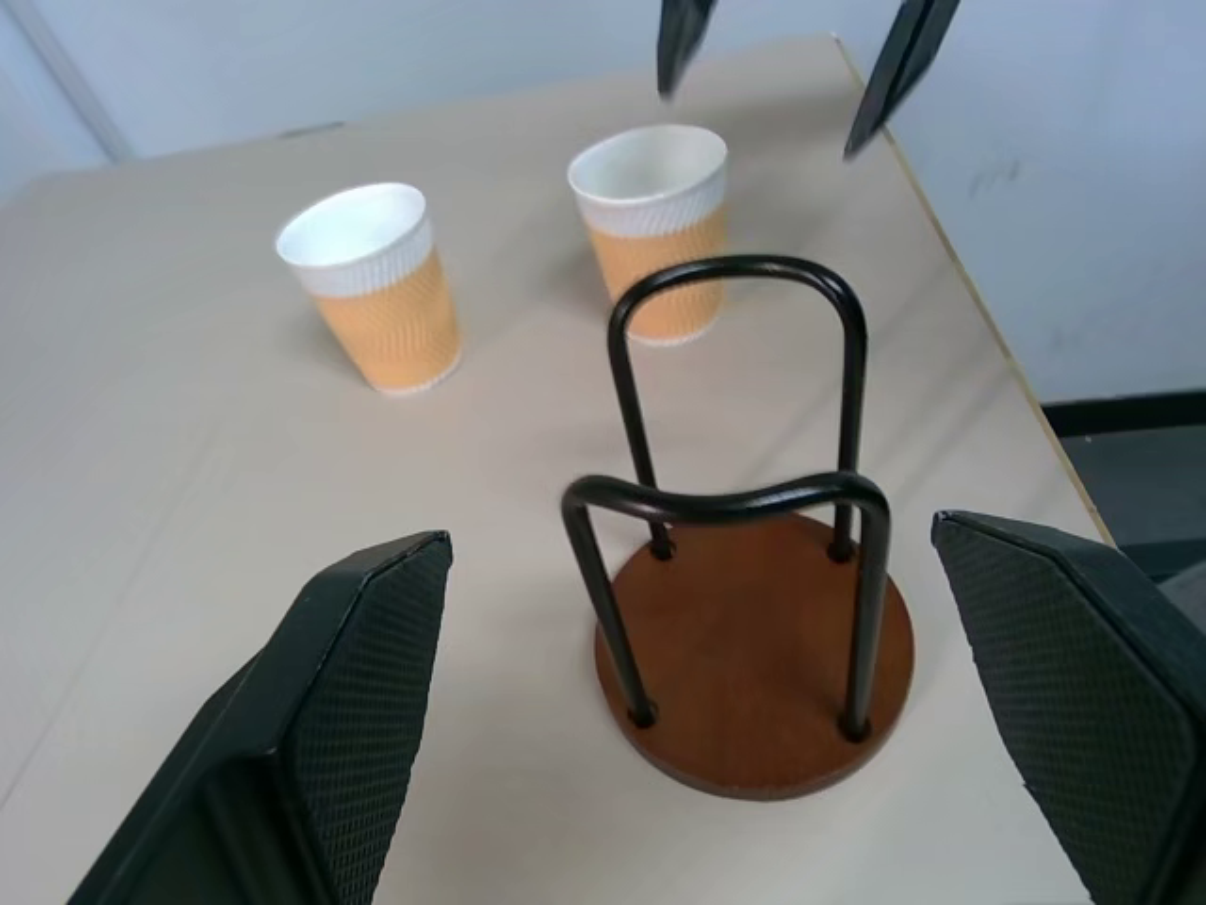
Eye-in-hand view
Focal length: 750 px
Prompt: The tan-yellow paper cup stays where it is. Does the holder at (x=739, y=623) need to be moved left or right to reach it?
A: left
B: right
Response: A: left

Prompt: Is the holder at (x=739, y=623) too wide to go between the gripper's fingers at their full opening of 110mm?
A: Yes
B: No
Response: B: No

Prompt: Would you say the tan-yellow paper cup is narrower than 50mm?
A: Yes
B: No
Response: B: No

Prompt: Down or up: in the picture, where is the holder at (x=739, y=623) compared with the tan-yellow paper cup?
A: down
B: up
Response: A: down

